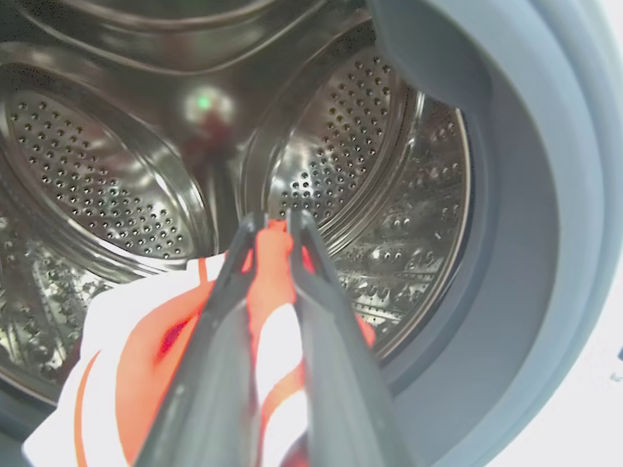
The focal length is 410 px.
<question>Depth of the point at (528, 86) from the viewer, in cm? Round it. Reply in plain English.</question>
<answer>It's roughly 13 cm from the lens.</answer>
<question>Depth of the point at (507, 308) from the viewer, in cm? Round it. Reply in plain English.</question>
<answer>It's roughly 21 cm from the lens.</answer>
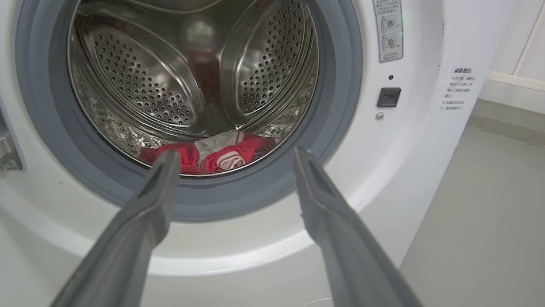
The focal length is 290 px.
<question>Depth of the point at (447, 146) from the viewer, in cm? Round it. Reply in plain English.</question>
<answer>It's roughly 36 cm from the lens.</answer>
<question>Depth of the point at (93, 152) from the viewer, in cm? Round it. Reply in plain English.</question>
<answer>It's roughly 33 cm from the lens.</answer>
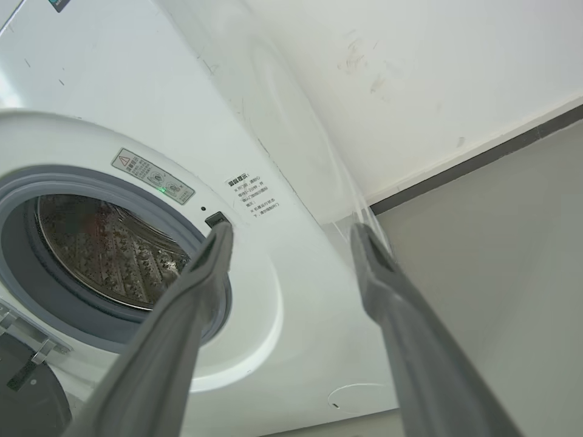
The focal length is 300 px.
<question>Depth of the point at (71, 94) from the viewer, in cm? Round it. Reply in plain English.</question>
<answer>It's roughly 24 cm from the lens.</answer>
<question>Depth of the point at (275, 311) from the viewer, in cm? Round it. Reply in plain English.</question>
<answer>It's roughly 40 cm from the lens.</answer>
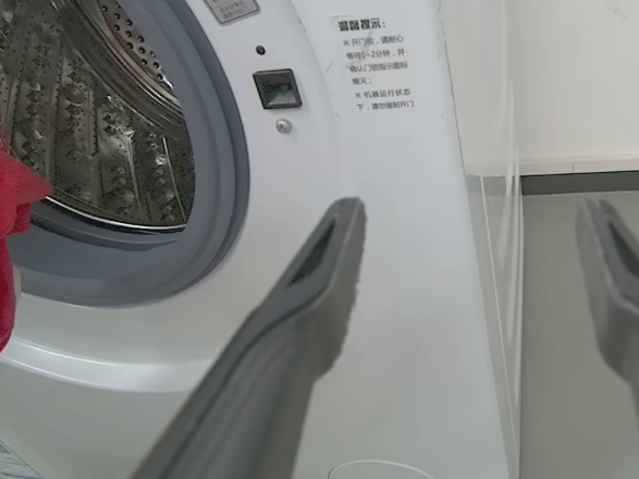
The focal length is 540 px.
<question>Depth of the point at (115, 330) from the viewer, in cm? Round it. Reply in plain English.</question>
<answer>It's roughly 51 cm from the lens.</answer>
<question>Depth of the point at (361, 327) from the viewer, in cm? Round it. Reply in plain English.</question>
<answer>It's roughly 38 cm from the lens.</answer>
